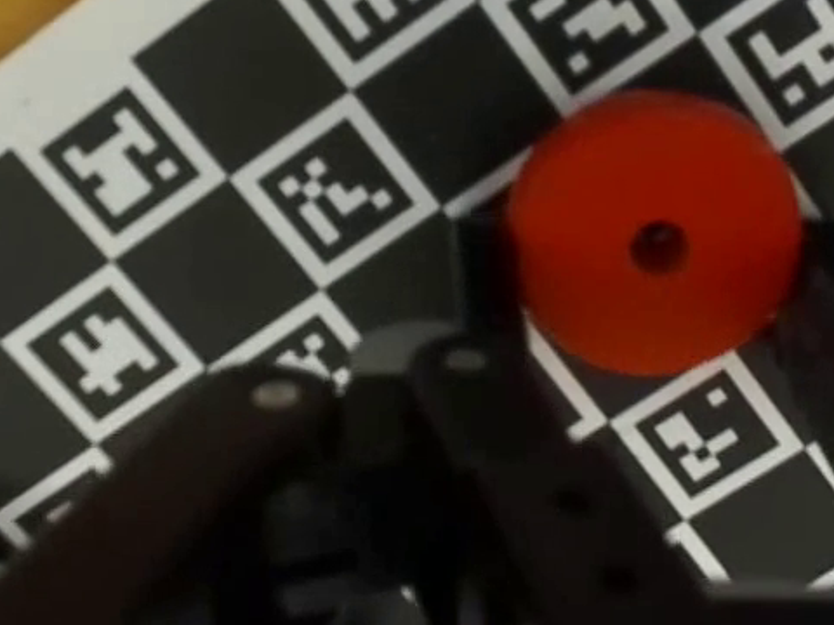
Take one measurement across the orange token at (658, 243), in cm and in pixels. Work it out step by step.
True size ≈ 3.5 cm
Opposite edges: (601, 101), (705, 360)
Size in pixels = √((705 - 601)² + (360 - 101)²) = 279 px
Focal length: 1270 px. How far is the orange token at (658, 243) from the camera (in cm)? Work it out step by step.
Depth = focal length · true size / size in pixels = 1270 · 3.5 / 279 = 15.9 cm
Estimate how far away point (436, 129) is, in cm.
16.5
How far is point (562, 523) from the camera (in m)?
0.094
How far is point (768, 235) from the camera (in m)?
0.154
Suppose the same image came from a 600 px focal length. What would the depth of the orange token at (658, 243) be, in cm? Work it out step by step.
Depth = focal length · true size / size in pixels = 600 · 3.5 / 279 = 7.5 cm
